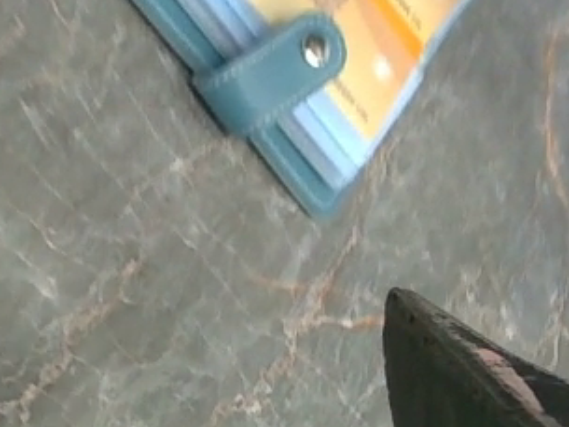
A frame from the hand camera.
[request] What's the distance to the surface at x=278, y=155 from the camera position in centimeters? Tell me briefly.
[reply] About 24.7 cm from the camera.
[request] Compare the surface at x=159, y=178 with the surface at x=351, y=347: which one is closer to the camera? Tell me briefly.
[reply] Closer: the surface at x=159, y=178
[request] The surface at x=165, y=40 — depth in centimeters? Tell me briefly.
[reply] Maybe 23.4 cm.
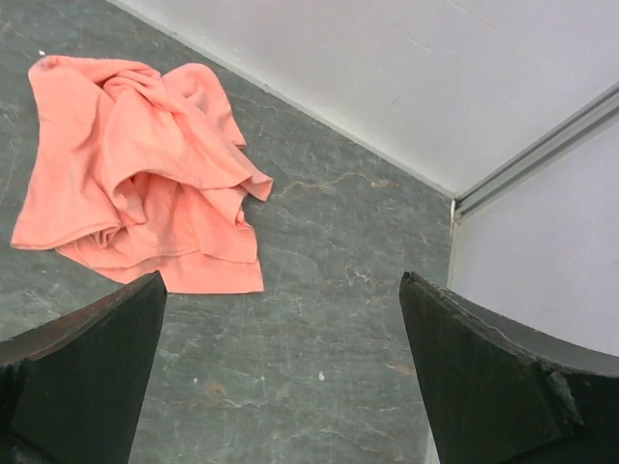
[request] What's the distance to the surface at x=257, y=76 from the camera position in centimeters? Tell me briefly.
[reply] About 65.6 cm from the camera.
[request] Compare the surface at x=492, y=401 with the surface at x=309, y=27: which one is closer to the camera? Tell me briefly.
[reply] Closer: the surface at x=492, y=401
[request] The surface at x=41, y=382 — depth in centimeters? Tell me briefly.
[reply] Maybe 7.2 cm.
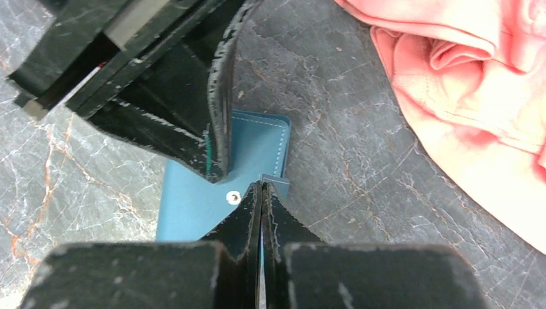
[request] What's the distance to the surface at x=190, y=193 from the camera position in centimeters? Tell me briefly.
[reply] About 18.9 cm from the camera.
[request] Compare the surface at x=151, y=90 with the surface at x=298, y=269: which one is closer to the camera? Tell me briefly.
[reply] Closer: the surface at x=298, y=269
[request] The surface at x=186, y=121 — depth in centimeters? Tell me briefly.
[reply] Maybe 14.5 cm.
